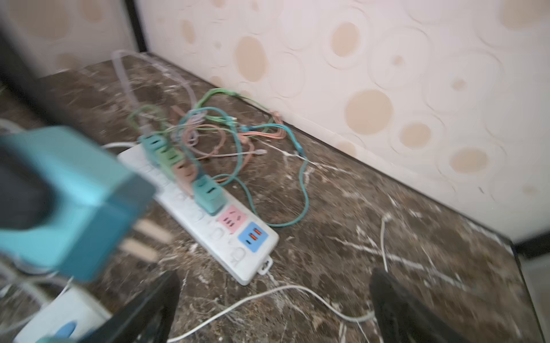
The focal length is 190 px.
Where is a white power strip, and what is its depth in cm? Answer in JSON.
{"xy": [237, 238], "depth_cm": 27.9}
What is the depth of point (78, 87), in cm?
47.7
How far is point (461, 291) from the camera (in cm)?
31.6
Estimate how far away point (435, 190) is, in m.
0.468
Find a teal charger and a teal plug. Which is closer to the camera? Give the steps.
Teal charger: at (104, 195), depth ≈ 6.6 cm
Teal plug: at (209, 195), depth ≈ 26.5 cm
Compare the depths: 6.6 < 26.5
Closer: teal charger
